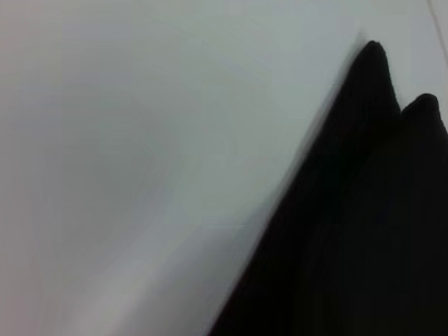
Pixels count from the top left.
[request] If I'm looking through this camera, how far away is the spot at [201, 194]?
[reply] The distance from the camera to the spot at [201, 194] is 21.6 cm.
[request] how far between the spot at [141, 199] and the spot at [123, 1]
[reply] Measured point to point, the spot at [141, 199] and the spot at [123, 1] are 5.8 cm apart.
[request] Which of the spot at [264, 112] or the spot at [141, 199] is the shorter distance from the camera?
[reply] Measured from the camera, the closer of the spot at [264, 112] and the spot at [141, 199] is the spot at [141, 199].
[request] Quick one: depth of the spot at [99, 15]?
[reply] The spot at [99, 15] is at a depth of 18.3 cm.
